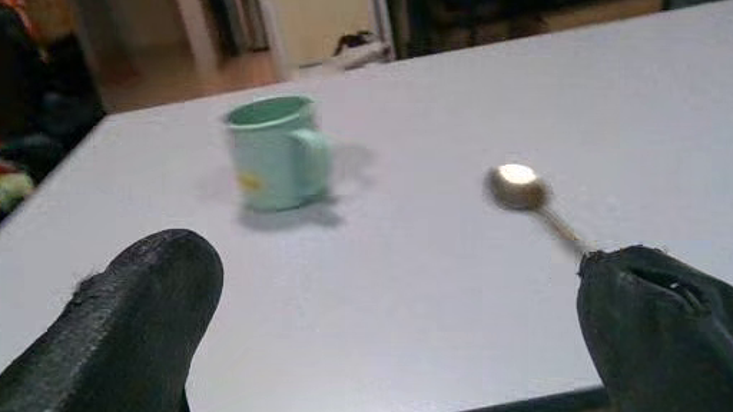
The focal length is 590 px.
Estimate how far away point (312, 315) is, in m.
0.347
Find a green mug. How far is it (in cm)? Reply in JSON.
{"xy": [277, 150], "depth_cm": 43.0}
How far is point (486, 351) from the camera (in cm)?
29.8
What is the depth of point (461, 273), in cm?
35.8
